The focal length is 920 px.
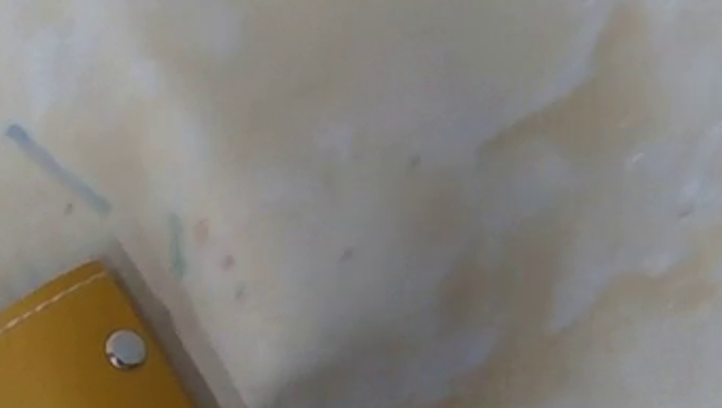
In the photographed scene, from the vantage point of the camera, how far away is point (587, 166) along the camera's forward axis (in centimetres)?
13.3

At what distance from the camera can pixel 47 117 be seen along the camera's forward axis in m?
0.157

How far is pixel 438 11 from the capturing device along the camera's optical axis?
0.448 ft

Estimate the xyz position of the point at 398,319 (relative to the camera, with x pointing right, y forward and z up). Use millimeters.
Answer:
(6, 142, -18)

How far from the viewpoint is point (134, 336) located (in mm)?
151

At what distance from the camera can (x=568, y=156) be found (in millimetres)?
133

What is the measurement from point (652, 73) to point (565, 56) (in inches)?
0.46

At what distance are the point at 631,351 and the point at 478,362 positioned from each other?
0.87 inches

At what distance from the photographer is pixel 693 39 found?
127mm

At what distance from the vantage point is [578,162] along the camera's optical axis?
5.23 inches

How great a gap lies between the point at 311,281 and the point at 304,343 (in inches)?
0.40

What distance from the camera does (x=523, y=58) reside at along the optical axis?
13.4 centimetres

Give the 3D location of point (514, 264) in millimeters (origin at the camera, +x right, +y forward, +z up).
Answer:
(22, 137, -9)

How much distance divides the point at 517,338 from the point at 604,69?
0.040 m

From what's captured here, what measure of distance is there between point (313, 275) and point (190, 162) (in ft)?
0.090

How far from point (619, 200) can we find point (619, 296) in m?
0.014

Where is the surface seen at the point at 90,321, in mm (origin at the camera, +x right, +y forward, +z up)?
(-45, 149, -19)

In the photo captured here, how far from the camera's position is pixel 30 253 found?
0.161 m
